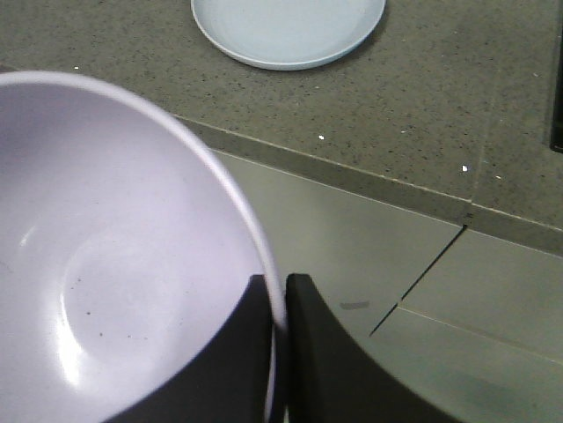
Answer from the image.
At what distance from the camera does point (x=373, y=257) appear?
0.609 meters
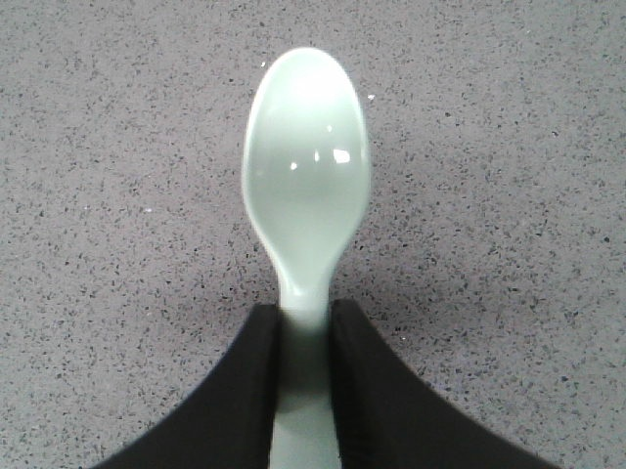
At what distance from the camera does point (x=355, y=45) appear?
0.321 meters
